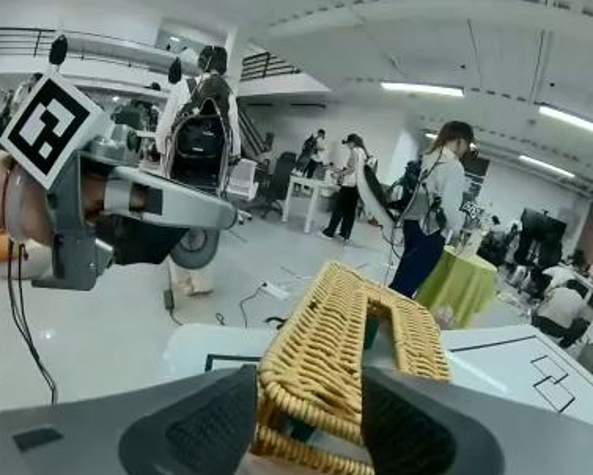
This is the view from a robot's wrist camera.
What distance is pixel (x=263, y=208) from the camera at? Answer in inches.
It's 164 inches away.

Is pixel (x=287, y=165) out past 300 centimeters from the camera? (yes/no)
yes

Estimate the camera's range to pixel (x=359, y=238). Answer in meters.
Close to 4.02 meters.

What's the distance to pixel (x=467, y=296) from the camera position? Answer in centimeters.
Depth: 148 centimeters.

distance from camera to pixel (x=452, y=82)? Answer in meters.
It's 2.99 meters away.

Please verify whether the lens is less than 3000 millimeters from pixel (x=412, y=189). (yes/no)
yes

